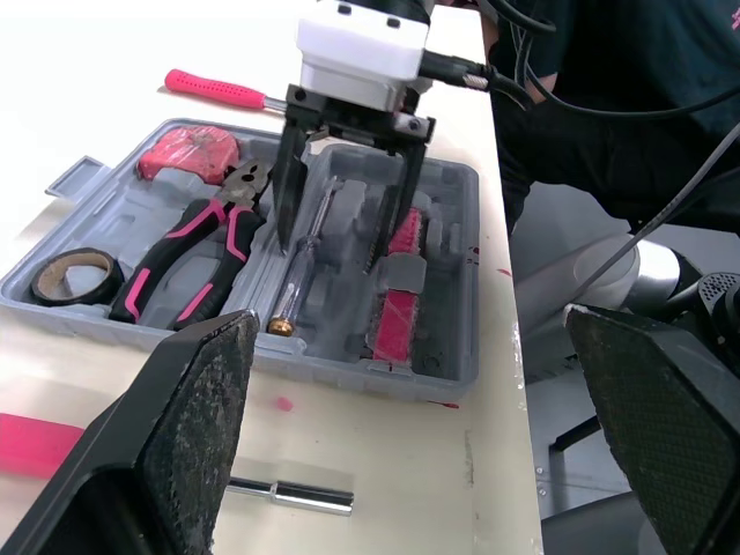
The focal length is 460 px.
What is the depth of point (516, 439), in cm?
21.4
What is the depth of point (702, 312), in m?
0.347
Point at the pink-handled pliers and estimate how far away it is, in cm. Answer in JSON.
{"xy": [232, 257], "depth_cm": 25.2}
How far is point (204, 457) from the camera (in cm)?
7.0
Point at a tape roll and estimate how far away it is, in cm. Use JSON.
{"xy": [75, 274], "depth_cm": 23.7}
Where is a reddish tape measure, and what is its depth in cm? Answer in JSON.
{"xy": [186, 154], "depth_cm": 31.6}
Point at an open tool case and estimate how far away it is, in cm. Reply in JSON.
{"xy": [337, 368], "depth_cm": 20.9}
